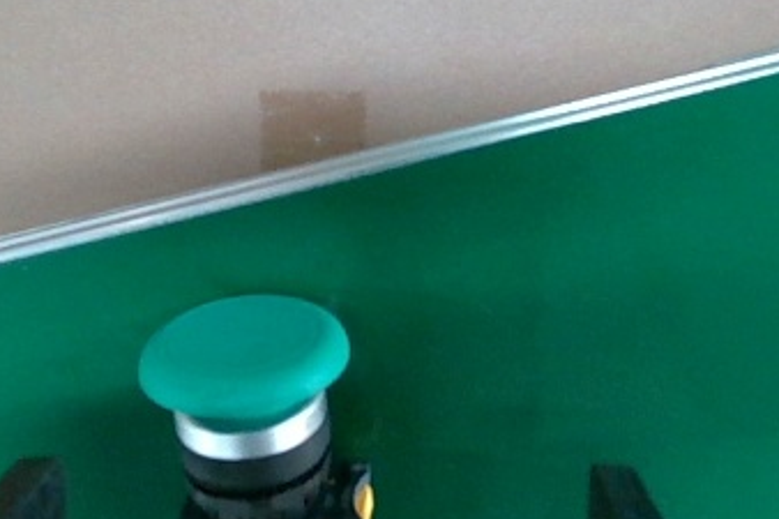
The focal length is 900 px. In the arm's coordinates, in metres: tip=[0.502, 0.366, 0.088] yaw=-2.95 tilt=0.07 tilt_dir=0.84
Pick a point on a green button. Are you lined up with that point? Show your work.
Green button: at (240, 360)
Spot straight below the gripper: (337, 475)
Error right in the image: about -0.018 m
Error up in the image: about 0.023 m
Image right, in the arm's axes = (cos(yaw), sin(yaw)) = (cos(-2.95), sin(-2.95)) = (-0.982, -0.190)
Image up, in the arm's axes = (-sin(yaw), cos(yaw)) = (0.190, -0.982)
Move = error right * image right + error up * image up = -0.018 * (-0.982, -0.190) + 0.023 * (0.190, -0.982) = (0.022, -0.019) m
Goal = tip + move = (0.502, 0.366) + (0.022, -0.019) = (0.524, 0.347) m
Distance to move = sqrt(0.022^2 + (-0.019)^2) = 0.029 m
Lined up (within 0.02 m)? 0.029 >= 0.02, so no
